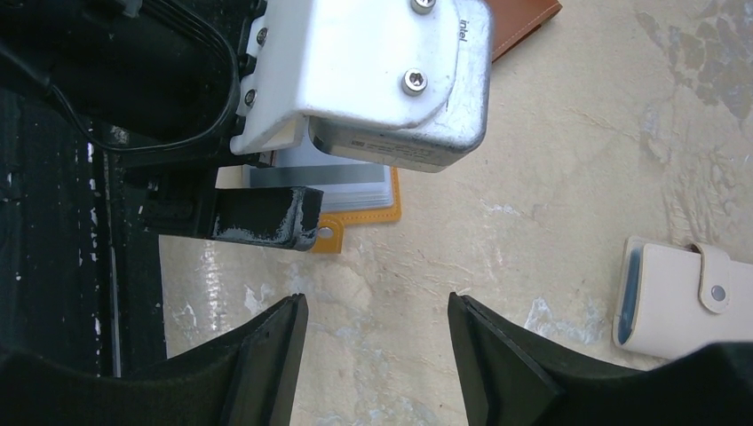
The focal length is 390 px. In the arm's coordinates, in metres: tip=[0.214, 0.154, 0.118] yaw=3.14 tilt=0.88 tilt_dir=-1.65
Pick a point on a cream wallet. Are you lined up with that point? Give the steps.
Cream wallet: pixel (683, 311)
Spot straight below the gripper: (362, 295)
Error right in the picture ≈ 0.210 m
Error up in the picture ≈ -0.012 m
Picture right, in the arm's axes = (cos(yaw), sin(yaw)) = (cos(3.14), sin(3.14)) = (-1.000, 0.002)
Picture up, in the arm's axes = (-sin(yaw), cos(yaw)) = (-0.002, -1.000)
Move = error right × picture right + error up × picture up = 0.210 × (-1.000, 0.002) + (-0.012) × (-0.002, -1.000) = (-0.210, 0.012) m
New position = tip + move = (0.214, 0.154) + (-0.210, 0.012) = (0.004, 0.166) m
Distance to move = √((-0.210)² + 0.012²) = 0.210 m
Lined up (within 0.02 m)? 0.210 ≥ 0.02, so no
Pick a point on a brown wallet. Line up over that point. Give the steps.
Brown wallet: pixel (513, 27)
Spot straight below the gripper: (362, 295)
Error right in the picture ≈ 0.102 m
Error up in the picture ≈ 0.181 m
Picture right, in the arm's axes = (cos(yaw), sin(yaw)) = (cos(3.14), sin(3.14)) = (-1.000, 0.002)
Picture up, in the arm's axes = (-sin(yaw), cos(yaw)) = (-0.002, -1.000)
Move = error right × picture right + error up × picture up = 0.102 × (-1.000, 0.002) + 0.181 × (-0.002, -1.000) = (-0.102, -0.181) m
New position = tip + move = (0.214, 0.154) + (-0.102, -0.181) = (0.112, -0.027) m
Distance to move = √((-0.102)² + (-0.181)²) = 0.208 m
Already lined up (within 0.02 m)? 0.208 ≥ 0.02, so no
